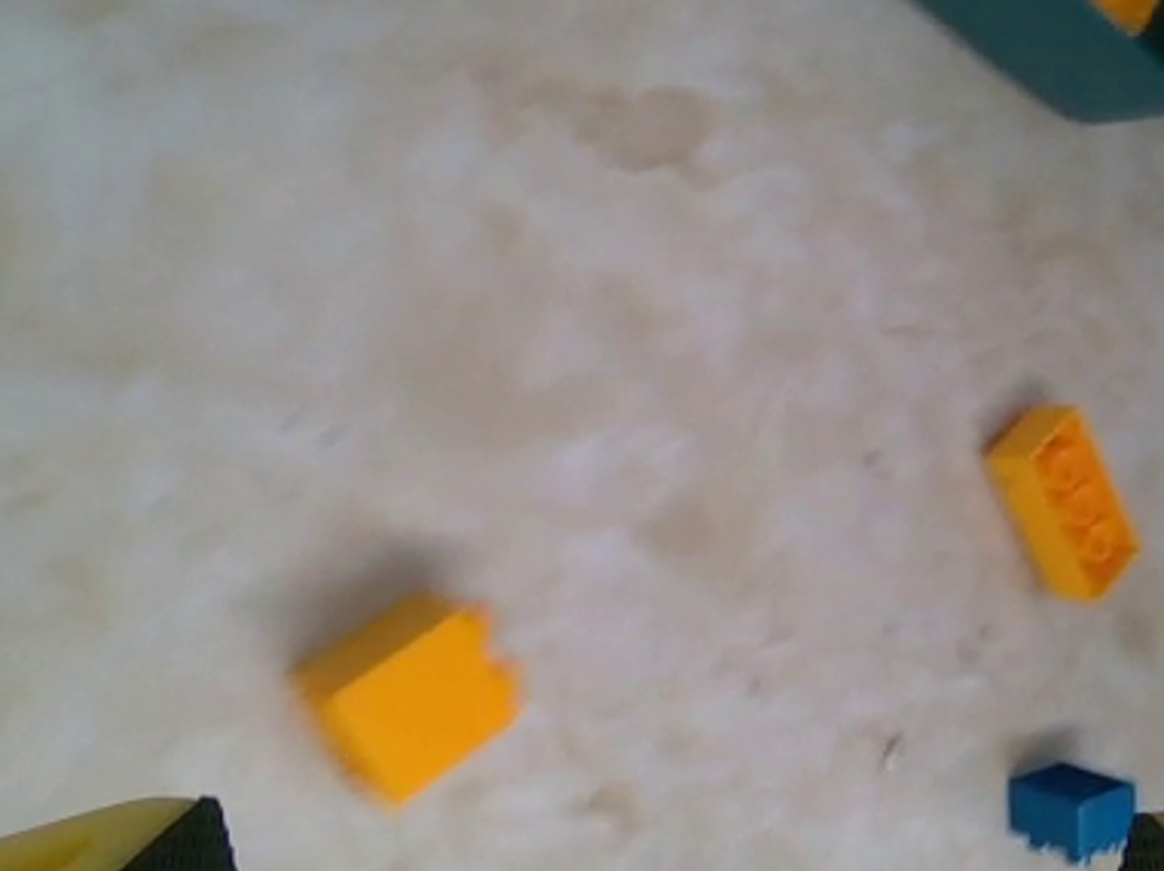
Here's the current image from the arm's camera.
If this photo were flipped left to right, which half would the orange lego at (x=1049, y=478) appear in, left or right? left
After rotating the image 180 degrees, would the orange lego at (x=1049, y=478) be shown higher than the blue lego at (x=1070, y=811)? no
